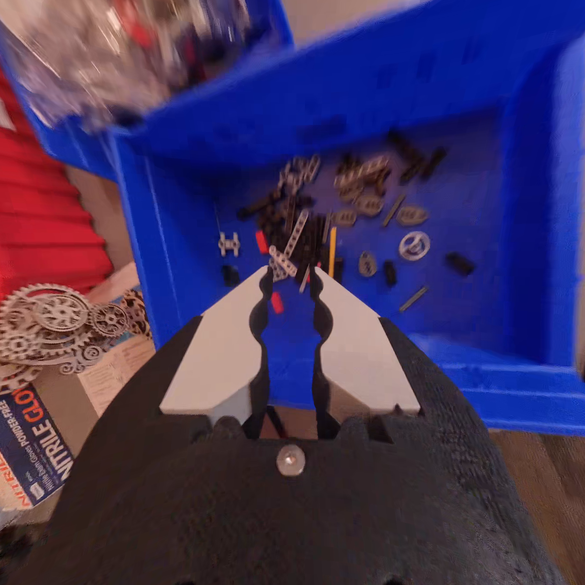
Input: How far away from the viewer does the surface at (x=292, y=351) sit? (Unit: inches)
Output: 9.6 in.
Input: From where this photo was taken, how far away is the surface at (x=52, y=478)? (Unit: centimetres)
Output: 37.2 cm.
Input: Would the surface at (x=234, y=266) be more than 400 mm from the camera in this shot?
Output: No.
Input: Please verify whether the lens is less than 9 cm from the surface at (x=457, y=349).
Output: No.
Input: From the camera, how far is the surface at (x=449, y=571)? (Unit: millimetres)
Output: 38 mm.
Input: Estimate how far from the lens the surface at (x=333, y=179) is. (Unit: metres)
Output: 0.230 m.
